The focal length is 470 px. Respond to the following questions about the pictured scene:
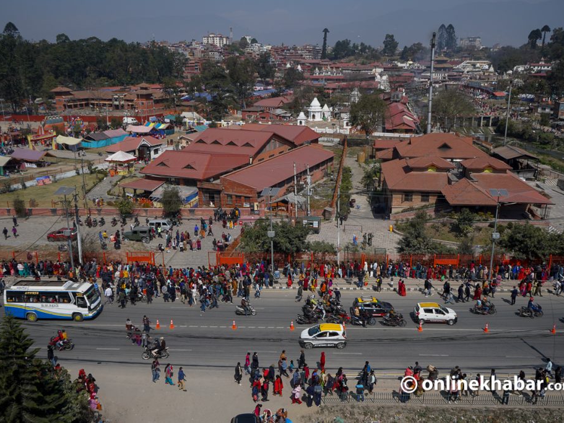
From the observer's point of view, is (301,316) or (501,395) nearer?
(501,395)

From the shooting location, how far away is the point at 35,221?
129 ft

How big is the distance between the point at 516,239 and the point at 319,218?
13.6 metres

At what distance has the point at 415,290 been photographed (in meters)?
26.1

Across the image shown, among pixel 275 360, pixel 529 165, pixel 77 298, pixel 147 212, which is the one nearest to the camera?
pixel 275 360

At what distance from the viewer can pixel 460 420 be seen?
52.5 ft

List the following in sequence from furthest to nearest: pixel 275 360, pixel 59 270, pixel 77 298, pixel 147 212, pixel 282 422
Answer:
1. pixel 147 212
2. pixel 59 270
3. pixel 77 298
4. pixel 275 360
5. pixel 282 422

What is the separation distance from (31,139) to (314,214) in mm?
51202

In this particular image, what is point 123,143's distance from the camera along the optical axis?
2366 inches

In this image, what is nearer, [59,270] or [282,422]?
[282,422]

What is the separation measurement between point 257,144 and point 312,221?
20.0m

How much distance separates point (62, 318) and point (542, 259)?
87.5ft

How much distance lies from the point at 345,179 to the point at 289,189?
6.90 meters

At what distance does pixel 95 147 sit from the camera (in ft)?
232

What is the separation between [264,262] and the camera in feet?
92.5

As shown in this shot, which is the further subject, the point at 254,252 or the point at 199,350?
the point at 254,252

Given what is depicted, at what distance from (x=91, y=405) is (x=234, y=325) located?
735 cm

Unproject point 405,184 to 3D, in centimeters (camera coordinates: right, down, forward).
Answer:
(1028, -226, 3875)

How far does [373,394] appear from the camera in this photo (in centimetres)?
1700

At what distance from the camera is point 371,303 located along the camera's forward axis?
22.4 m

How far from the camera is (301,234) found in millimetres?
28979

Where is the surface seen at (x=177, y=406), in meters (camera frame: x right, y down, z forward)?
(-3.72, 6.98, 16.91)

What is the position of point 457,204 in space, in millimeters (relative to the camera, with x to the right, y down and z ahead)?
(13177, -557, 34889)
